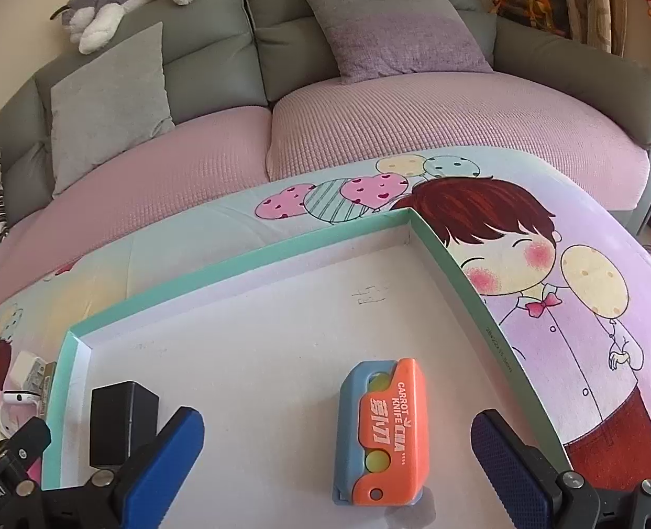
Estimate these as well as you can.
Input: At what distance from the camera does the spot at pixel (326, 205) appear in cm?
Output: approximately 28.7 cm
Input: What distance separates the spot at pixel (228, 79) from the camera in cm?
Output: approximately 75.8 cm
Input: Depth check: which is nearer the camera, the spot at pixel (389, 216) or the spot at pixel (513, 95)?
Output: the spot at pixel (389, 216)
